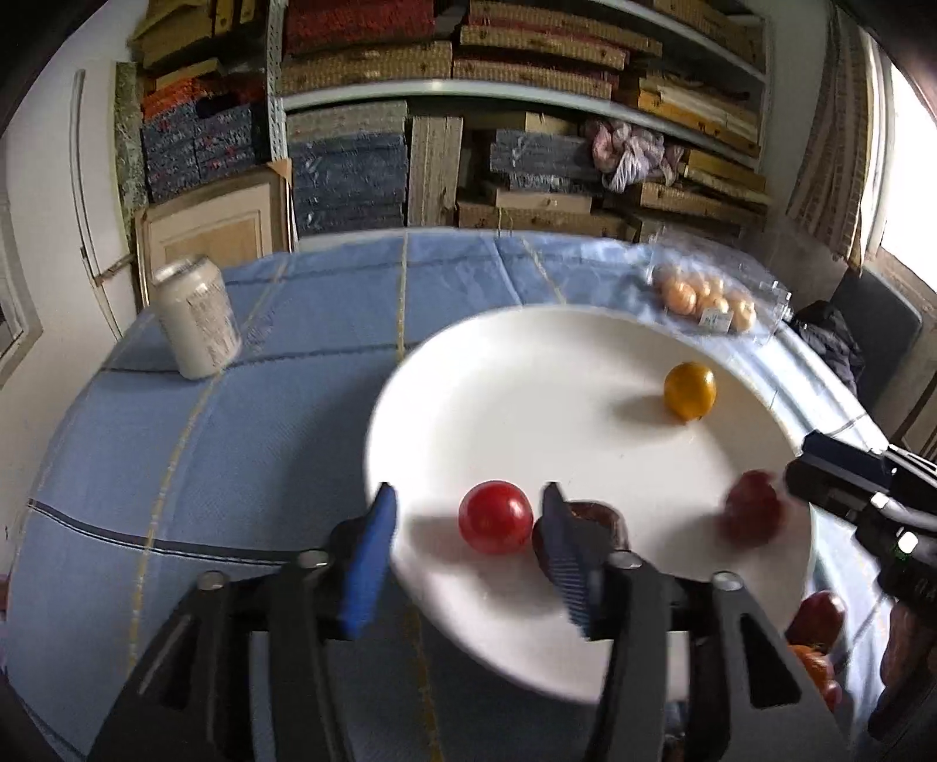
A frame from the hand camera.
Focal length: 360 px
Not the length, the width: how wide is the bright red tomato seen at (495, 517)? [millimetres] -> 29
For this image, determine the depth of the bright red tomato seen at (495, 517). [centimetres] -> 12.8
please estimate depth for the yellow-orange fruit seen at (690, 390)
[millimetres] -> 200
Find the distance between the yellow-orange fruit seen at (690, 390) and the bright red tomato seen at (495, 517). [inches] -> 6.2
